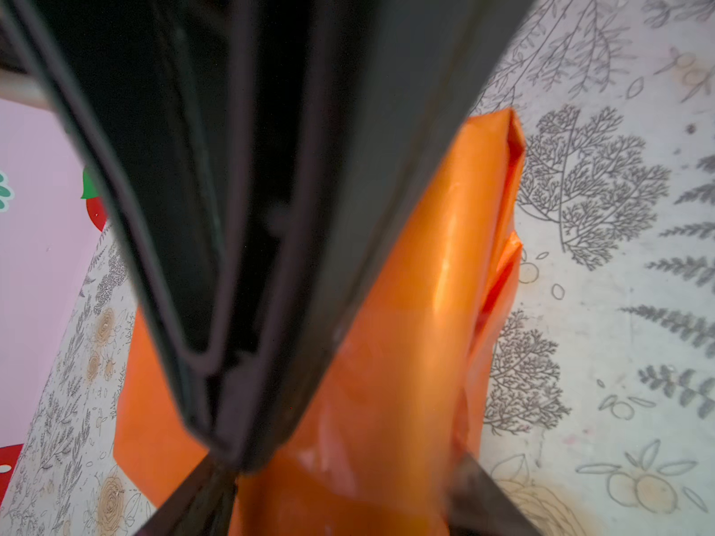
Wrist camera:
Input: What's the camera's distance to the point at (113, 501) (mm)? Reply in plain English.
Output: The point at (113, 501) lies at roughly 236 mm from the camera.
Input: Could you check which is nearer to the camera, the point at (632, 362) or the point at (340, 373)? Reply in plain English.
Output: Of the point at (632, 362) and the point at (340, 373), the shallower in depth is the point at (340, 373).
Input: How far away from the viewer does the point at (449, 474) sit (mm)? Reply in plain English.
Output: The point at (449, 474) is at a depth of 71 mm.
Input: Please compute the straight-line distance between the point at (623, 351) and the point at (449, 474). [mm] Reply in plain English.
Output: Measured in 3D, the distance from the point at (623, 351) to the point at (449, 474) is 92 mm.
